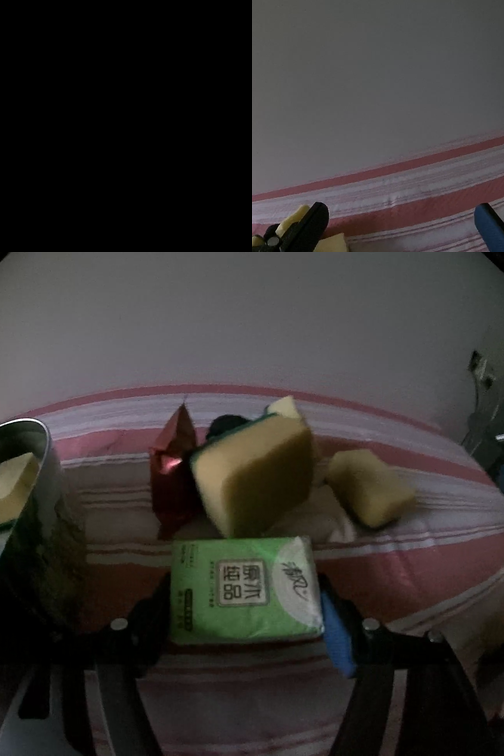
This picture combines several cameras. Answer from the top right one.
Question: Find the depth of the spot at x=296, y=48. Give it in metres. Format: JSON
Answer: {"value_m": 0.395}

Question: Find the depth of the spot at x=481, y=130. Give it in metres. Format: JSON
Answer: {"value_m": 0.438}

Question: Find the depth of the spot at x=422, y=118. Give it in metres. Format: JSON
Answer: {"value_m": 0.432}

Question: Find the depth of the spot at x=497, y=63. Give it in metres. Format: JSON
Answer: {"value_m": 0.399}

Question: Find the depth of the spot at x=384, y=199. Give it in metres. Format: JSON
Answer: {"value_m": 0.280}

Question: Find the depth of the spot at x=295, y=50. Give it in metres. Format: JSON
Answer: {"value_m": 0.396}

